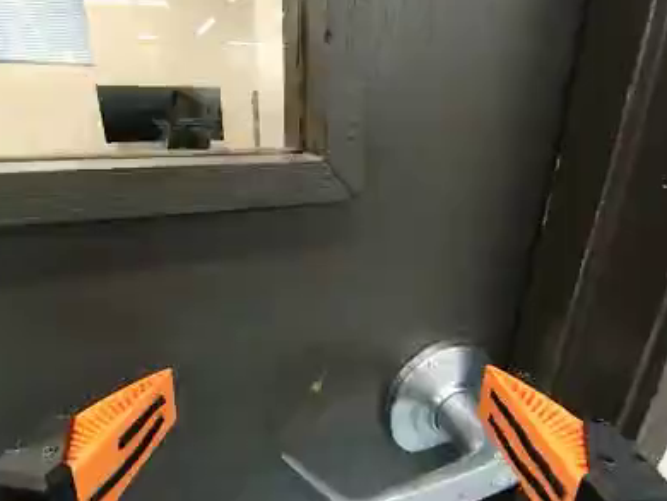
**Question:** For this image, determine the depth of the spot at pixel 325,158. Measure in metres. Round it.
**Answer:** approximately 0.20 metres

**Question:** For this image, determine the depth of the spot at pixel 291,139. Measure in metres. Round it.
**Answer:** approximately 0.21 metres

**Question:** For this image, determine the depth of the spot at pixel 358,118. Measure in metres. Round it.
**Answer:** approximately 0.20 metres

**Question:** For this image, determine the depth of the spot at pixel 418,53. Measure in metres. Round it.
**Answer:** approximately 0.21 metres

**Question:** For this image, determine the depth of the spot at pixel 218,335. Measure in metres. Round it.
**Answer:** approximately 0.21 metres

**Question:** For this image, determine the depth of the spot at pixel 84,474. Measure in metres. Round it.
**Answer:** approximately 0.11 metres

